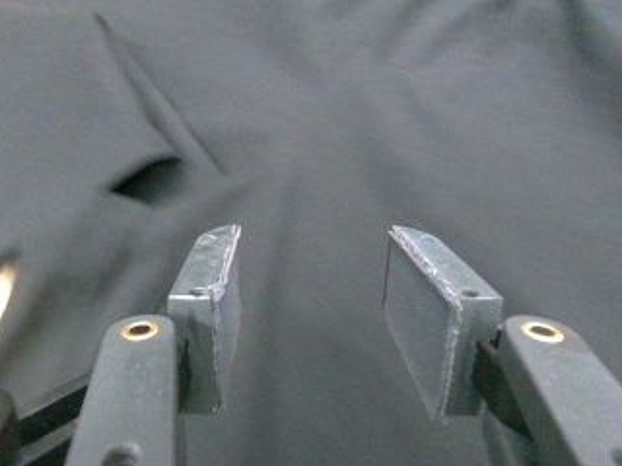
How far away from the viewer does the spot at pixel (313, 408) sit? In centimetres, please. 14.1 cm
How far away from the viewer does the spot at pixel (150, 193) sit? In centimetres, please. 18.2 cm
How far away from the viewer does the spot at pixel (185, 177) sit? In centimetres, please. 18.4 cm
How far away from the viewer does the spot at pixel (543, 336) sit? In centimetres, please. 6.7 cm
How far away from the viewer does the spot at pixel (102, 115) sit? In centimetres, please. 20.7 cm
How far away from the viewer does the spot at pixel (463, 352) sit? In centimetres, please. 7.2 cm
